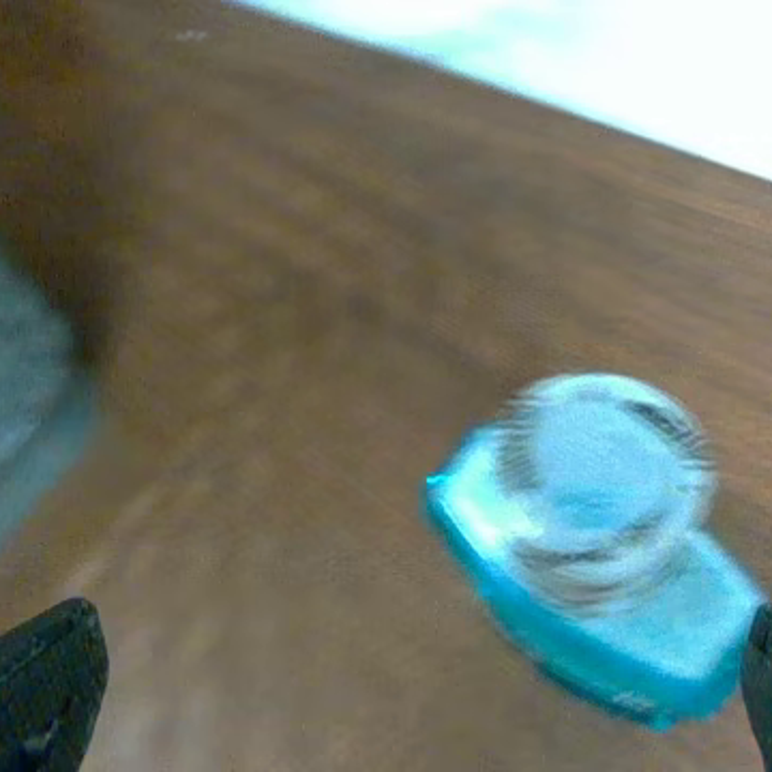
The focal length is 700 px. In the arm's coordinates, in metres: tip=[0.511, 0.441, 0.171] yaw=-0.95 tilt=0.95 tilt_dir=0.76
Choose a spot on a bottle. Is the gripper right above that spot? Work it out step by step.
Bottle: pixel (567, 500)
Where the gripper would land: (517, 719)
Error right in the picture ~ 0.022 m
Error up in the picture ~ 0.019 m
Picture right, in the arm's axes = (cos(yaw), sin(yaw)) = (cos(-0.95), sin(-0.95)) = (0.582, -0.813)
Picture up, in the arm's axes = (-sin(yaw), cos(yaw)) = (0.813, 0.582)
Move = error right * picture right + error up * picture up = 0.022 * (0.582, -0.813) + 0.019 * (0.813, 0.582) = (0.028, -0.007) m
New position = tip + move = (0.511, 0.441) + (0.028, -0.007) = (0.539, 0.434) m
Length of the move = sqrt(0.028**2 + (-0.007)**2) = 0.029 m
Lined up (within 0.02 m)? 0.029 >= 0.02, so no
